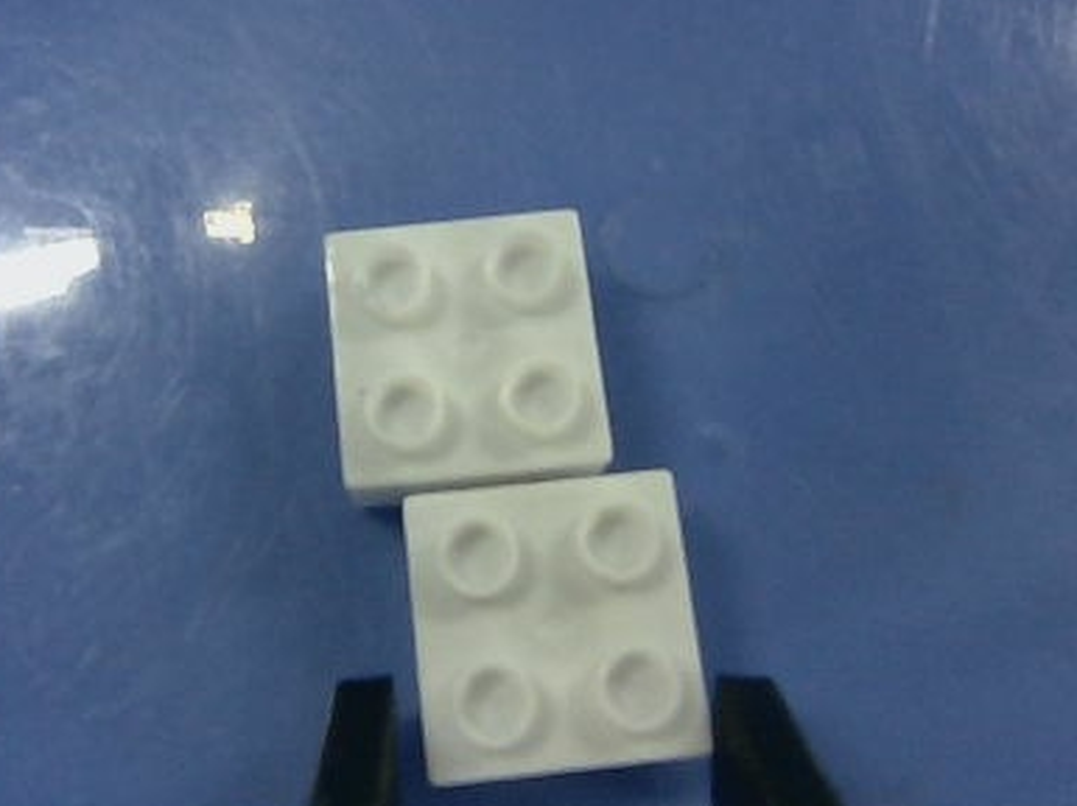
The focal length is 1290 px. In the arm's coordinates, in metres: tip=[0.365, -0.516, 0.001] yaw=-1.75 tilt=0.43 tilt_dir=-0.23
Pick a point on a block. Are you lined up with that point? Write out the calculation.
Block: pixel (549, 589)
Going straight down, the gripper lands at: (557, 765)
Error right in the picture ≈ -0.002 m
Error up in the picture ≈ 0.019 m
Picture right, in the arm's axes = (cos(yaw), sin(yaw)) = (cos(-1.75), sin(-1.75)) = (-0.178, -0.984)
Picture up, in the arm's axes = (-sin(yaw), cos(yaw)) = (0.984, -0.178)
Move = error right × picture right + error up × picture up = -0.002 × (-0.178, -0.984) + 0.019 × (0.984, -0.178) = (0.019, -0.001) m
Target = tip + move = (0.365, -0.516) + (0.019, -0.001) = (0.384, -0.517) m
Length of the move = √(0.019² + (-0.001)²) = 0.019 m
Lined up (within 0.02 m)? 0.019 < 0.02, so yes
